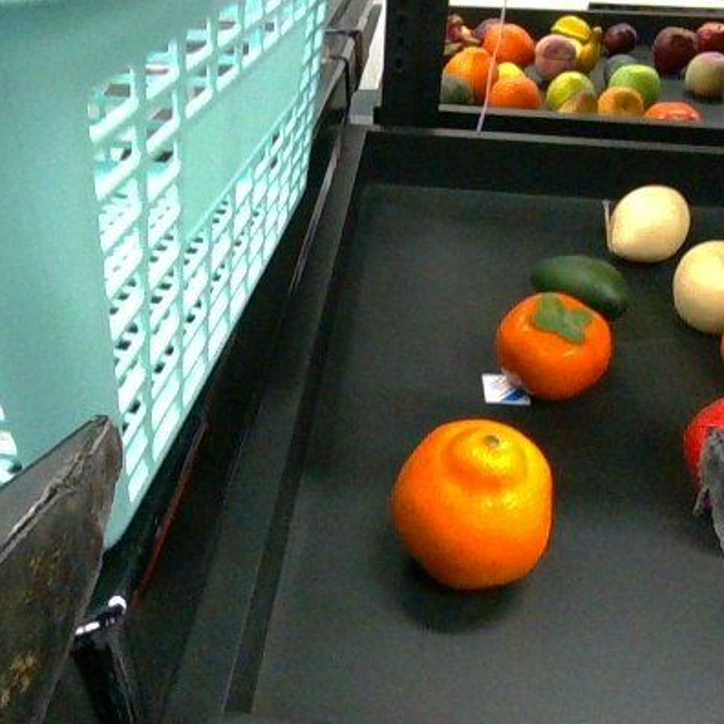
### Which sits in front relative to the camera, the teal basket at 37,176 or the orange at 474,501?
teal basket

### Looking at the picture, what's the actual width of the orange at 474,501? In centimetres, please. Round it. Just the number.
9

### How distant is the orange at 474,501 from the teal basket at 37,176? In centimetres, please. Round it. Just the number.
32

